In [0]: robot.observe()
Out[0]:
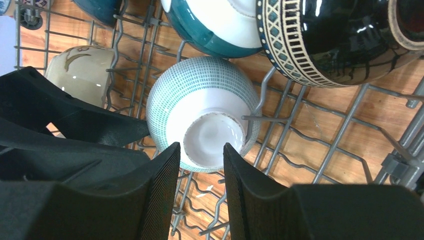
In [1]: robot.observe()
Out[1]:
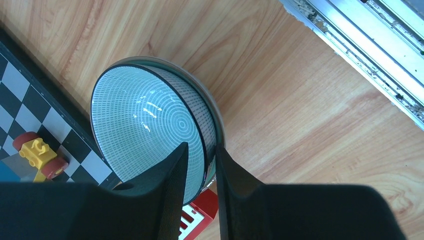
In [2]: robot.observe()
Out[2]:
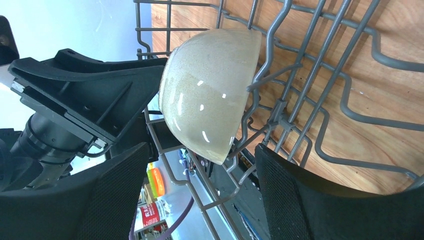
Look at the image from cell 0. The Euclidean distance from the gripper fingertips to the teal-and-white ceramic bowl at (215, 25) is 82 mm.
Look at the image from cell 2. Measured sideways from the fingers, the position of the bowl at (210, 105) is 6 mm to the right.
